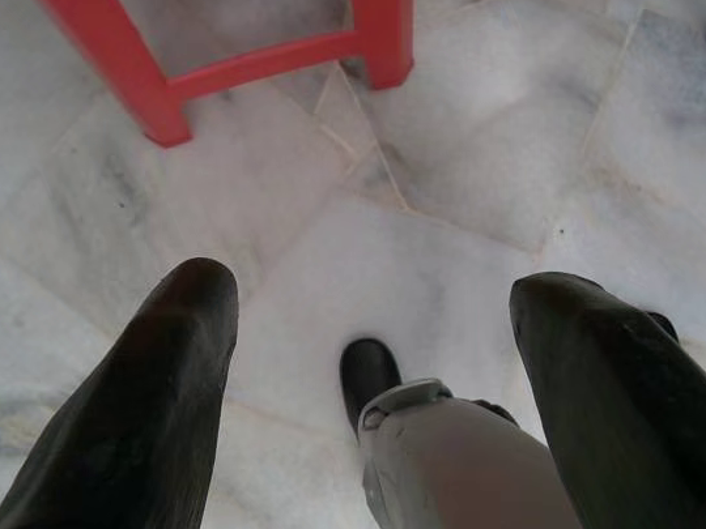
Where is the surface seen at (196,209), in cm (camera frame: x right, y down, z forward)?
(-19.1, -6.7, 64.4)

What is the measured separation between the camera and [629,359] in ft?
0.225

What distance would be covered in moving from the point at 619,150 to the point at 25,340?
0.764 m

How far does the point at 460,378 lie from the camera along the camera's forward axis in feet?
2.088

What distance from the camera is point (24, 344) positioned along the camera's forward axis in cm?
64.1

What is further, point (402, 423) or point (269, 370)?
point (269, 370)

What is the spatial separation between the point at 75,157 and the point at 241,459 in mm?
423

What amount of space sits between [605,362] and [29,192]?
0.730 m

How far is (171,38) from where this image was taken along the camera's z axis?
0.652 m

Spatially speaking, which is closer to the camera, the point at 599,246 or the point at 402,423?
the point at 402,423

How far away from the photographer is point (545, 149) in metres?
0.651

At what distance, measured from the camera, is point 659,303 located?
648 mm

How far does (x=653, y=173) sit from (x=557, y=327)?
66.7cm

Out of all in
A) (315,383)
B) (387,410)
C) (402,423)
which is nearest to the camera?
(402,423)

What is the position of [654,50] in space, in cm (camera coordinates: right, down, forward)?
(37.1, -26.4, 65.7)

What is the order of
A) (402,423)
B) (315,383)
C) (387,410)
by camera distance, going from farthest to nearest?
1. (315,383)
2. (387,410)
3. (402,423)

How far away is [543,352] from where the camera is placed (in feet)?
0.302

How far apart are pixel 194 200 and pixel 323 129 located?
0.591 feet

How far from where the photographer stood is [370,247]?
25.27 inches

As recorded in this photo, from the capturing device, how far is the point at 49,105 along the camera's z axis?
2.132 feet

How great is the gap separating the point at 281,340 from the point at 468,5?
47.3cm

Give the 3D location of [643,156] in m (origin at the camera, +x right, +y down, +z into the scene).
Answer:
(0.354, -0.132, 0.652)

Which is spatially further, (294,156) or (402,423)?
(294,156)
